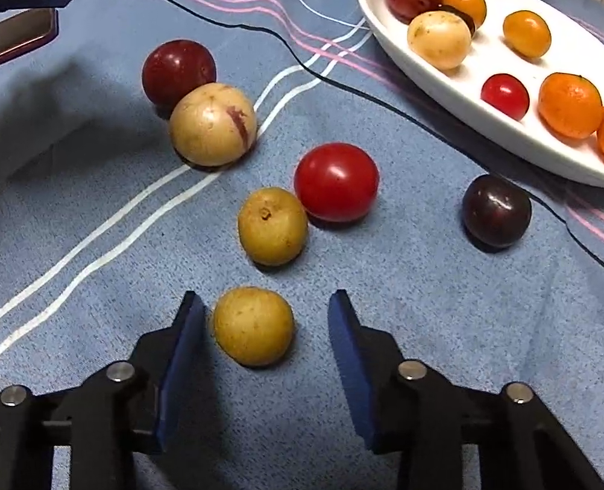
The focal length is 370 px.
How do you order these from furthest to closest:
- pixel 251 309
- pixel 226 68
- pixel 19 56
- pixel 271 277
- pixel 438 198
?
pixel 19 56
pixel 226 68
pixel 438 198
pixel 271 277
pixel 251 309

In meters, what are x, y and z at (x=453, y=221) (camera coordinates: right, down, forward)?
(0.066, -0.009, 0.152)

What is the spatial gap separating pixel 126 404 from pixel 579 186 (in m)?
0.228

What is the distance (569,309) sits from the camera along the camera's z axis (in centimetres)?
12.8

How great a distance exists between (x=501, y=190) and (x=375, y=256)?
0.060 metres

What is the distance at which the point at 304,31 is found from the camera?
0.224 meters

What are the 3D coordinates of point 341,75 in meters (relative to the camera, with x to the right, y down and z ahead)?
(0.024, -0.096, 0.196)

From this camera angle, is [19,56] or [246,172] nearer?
[246,172]

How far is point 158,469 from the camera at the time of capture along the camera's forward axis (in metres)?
0.096

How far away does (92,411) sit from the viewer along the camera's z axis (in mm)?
62

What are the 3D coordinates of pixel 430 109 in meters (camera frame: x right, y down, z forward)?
(0.071, -0.072, 0.184)

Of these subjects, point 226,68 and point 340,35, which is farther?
point 340,35

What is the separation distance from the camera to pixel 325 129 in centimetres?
17.4

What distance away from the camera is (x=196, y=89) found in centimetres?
15.1

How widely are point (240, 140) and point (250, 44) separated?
0.307 ft

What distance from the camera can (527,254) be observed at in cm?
14.3

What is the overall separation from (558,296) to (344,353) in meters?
0.104

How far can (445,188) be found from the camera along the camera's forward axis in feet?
0.529

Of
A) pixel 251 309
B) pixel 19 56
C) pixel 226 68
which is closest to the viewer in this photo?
pixel 251 309

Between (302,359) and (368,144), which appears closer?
(302,359)

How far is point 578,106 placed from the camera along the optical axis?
0.509 feet

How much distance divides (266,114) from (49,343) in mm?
143

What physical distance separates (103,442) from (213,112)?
128mm
